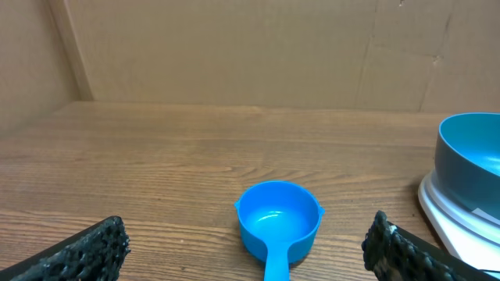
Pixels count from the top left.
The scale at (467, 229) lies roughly 29.3 cm from the fingertips.
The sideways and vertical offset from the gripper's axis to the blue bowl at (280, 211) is 3.6 cm to the right and 14.0 cm down.
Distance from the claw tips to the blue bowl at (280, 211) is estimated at 22.2 cm.
